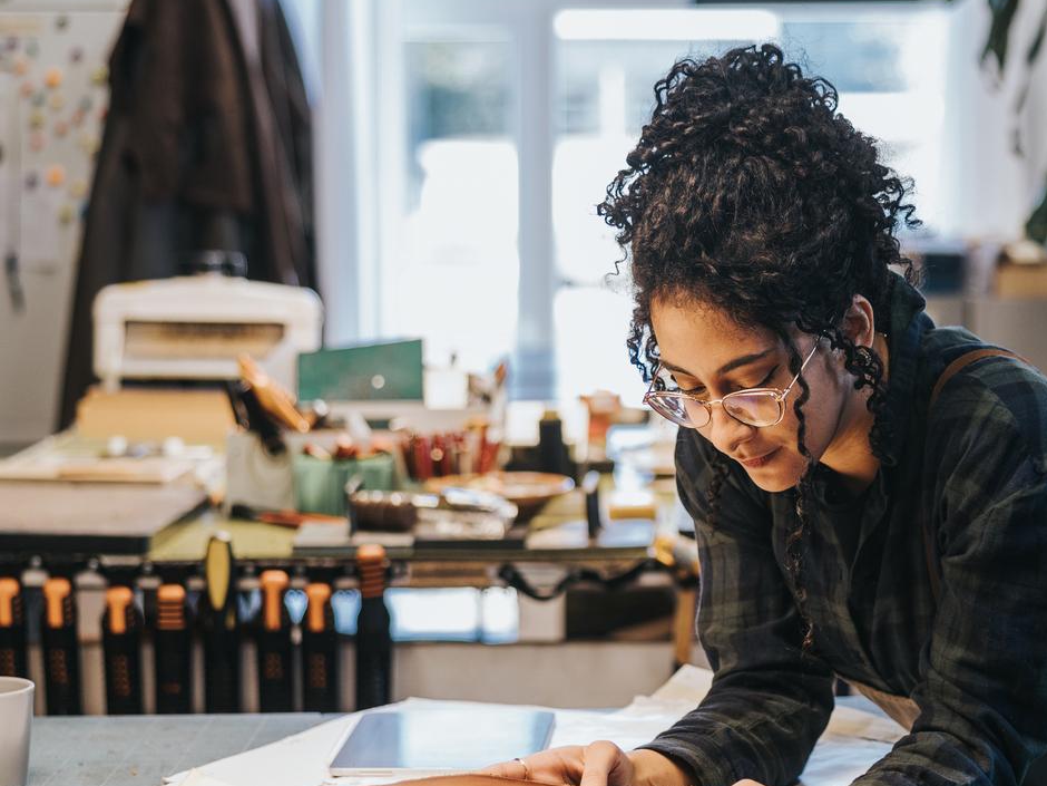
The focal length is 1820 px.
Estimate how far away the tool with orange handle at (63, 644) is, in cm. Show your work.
Opposite edges: (56, 573), (64, 715)
True size across the view ~ 19.8 cm
Size in the image = sqrt((64 - 56)**2 + (715 - 573)**2) = 142 px
Distance = focal length * true size / size in the image = 1820 * 19.8 / 142 = 253.8 cm
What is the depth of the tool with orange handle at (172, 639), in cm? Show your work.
Opposite edges: (169, 581), (173, 714)
True size across the view ~ 18.2 cm
Size in the image = sqrt((173 - 169)**2 + (714 - 581)**2) = 133 px
Distance = focal length * true size / size in the image = 1820 * 18.2 / 133 = 249.1 cm
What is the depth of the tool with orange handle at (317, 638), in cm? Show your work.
Opposite edges: (320, 581), (319, 712)
True size across the view ~ 18.1 cm
Size in the image = sqrt((320 - 319)**2 + (712 - 581)**2) = 131 px
Distance = focal length * true size / size in the image = 1820 * 18.1 / 131 = 251.5 cm
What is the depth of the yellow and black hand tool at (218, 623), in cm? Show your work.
Opposite edges: (213, 534), (223, 713)
True size across the view ~ 24.4 cm
Size in the image = sqrt((223 - 213)**2 + (713 - 534)**2) = 179 px
Distance = focal length * true size / size in the image = 1820 * 24.4 / 179 = 248.1 cm
